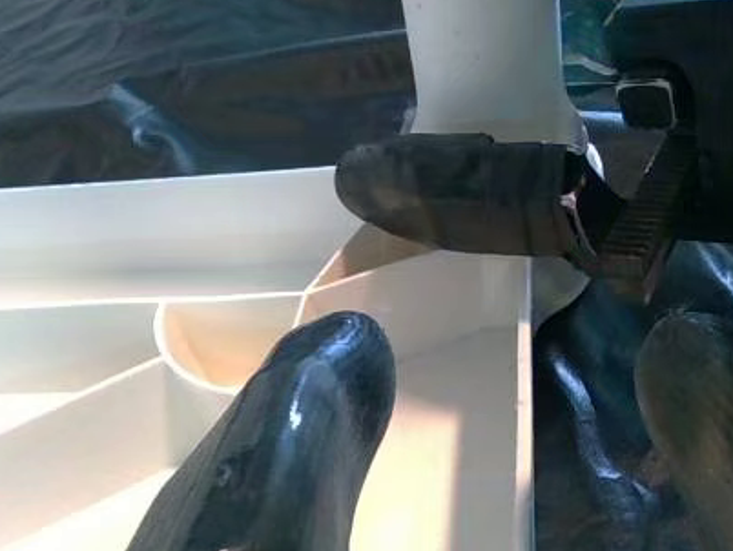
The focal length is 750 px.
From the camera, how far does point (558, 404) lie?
0.529ft

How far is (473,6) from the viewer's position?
14.5 cm

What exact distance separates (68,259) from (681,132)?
0.165 metres

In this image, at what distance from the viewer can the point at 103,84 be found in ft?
1.007

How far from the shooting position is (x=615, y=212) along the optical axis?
0.136 metres

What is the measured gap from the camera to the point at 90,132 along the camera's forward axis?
27.8cm

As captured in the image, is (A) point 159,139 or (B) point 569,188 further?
(A) point 159,139

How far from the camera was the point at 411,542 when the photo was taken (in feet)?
0.447

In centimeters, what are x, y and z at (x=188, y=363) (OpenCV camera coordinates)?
(-3.7, 1.9, 16.3)

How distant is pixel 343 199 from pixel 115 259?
78mm

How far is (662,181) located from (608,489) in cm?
6.1

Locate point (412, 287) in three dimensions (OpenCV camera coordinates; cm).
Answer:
(1.1, 0.3, 16.3)

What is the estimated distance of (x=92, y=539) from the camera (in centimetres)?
15.1

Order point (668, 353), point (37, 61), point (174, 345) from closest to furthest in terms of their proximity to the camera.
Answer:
point (668, 353) → point (174, 345) → point (37, 61)

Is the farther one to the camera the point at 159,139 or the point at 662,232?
the point at 159,139

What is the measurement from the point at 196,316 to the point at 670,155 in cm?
10.3

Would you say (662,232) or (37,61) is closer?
(662,232)

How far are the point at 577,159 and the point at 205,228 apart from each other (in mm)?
109

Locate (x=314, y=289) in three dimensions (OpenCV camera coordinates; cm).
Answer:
(-1.1, 0.3, 16.4)

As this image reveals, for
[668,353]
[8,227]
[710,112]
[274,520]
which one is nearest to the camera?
[274,520]

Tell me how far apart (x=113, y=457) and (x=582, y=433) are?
0.096m

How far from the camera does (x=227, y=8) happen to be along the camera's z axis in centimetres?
34.0

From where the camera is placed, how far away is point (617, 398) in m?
0.159
